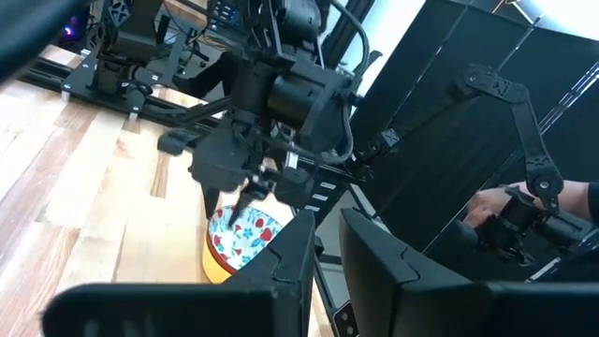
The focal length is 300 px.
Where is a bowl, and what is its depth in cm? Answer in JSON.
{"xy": [236, 242], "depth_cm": 43.2}
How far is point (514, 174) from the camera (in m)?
1.82
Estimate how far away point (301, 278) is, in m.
0.06
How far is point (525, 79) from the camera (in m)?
1.90
